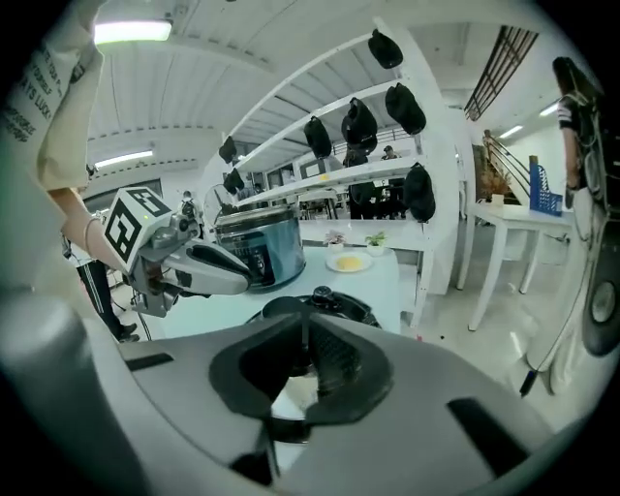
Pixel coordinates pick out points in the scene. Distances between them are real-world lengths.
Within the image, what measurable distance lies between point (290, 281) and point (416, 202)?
63.5 cm

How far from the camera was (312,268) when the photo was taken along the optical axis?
48.5 cm

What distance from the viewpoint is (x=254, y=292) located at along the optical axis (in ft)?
1.295

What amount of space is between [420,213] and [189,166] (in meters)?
5.553

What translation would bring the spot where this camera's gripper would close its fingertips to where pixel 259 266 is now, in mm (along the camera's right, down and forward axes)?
(-105, 2, 226)

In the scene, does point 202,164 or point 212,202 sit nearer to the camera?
point 212,202

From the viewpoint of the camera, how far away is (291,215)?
14.91 inches

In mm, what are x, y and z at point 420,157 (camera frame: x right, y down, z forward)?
(531, -400, 520)

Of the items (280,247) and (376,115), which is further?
(376,115)

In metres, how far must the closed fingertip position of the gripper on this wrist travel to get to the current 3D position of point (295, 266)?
0.296

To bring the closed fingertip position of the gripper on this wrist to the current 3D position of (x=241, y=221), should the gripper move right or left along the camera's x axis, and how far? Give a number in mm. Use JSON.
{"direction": "left", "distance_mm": 142}

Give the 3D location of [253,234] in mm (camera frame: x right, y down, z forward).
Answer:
(-118, -19, 314)

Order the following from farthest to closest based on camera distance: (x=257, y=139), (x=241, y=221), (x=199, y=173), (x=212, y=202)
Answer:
(x=199, y=173) > (x=212, y=202) > (x=257, y=139) > (x=241, y=221)

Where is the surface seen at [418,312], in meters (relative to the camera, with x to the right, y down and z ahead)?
(0.735, 0.451, 0.769)

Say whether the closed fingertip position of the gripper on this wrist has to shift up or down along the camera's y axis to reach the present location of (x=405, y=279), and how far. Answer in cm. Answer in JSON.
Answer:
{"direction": "down", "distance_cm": 25.3}

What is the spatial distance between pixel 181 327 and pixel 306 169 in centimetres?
124.7

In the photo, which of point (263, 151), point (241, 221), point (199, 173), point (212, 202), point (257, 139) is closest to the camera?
point (241, 221)

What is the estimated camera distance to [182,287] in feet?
0.415

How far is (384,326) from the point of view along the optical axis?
8.53 inches

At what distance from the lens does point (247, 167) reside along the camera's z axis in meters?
1.565

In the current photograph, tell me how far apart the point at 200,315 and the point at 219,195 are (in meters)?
2.442

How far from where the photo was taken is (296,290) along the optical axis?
1.241ft

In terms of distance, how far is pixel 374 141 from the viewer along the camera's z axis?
0.618 metres

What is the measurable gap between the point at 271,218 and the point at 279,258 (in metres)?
0.098

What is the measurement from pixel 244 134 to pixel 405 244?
2.002 m

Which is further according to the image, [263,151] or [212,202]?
[212,202]

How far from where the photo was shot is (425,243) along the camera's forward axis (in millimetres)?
637
